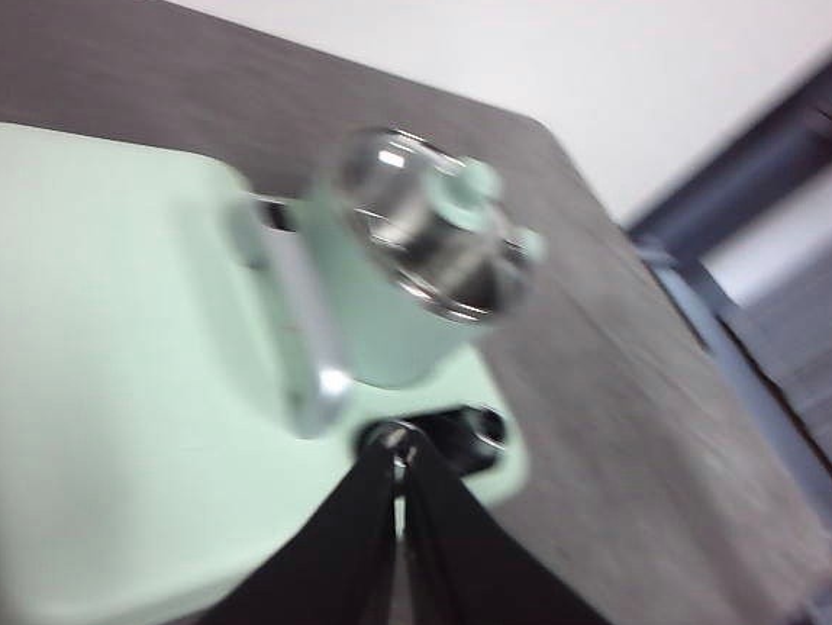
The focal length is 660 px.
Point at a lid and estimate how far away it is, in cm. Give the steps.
Position in the image: (422, 208)
Edge pixels: (353, 134), (518, 299)
Span in the image = √((518 - 353)² + (299 - 134)²) = 233 px
True span ≈ 15.4 cm
Depth = focal length × true span / span in the image = 660 × 15.4 / 233 = 43.6 cm
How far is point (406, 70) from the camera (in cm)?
90.0
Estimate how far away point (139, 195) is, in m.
0.37
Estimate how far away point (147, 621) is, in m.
0.26
